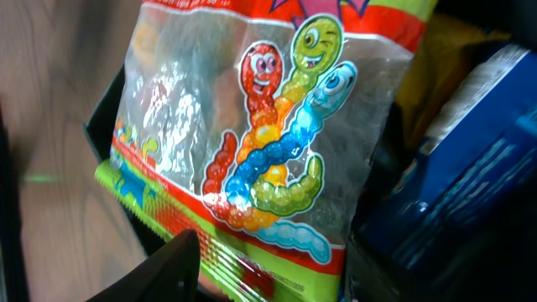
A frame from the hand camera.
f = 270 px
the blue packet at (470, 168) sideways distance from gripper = Right by 7 cm
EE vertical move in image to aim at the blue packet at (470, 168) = Up
